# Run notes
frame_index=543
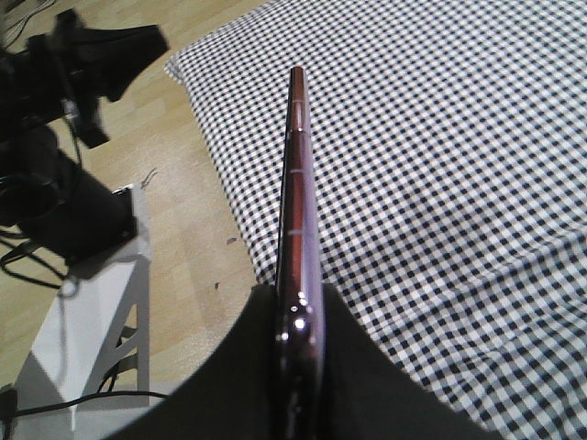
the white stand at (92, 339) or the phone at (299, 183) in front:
the phone
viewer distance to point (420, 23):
98.3cm
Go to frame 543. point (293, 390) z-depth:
8.4cm
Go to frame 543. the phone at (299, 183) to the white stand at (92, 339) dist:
46.1cm
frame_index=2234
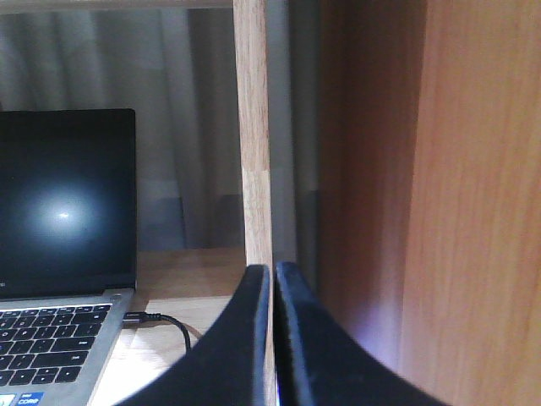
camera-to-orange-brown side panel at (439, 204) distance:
33.9cm
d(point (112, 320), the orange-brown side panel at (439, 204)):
33.1cm
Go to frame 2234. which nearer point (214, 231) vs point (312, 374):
point (312, 374)
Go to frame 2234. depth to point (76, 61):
58.6cm
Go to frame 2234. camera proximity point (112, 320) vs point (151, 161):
point (112, 320)
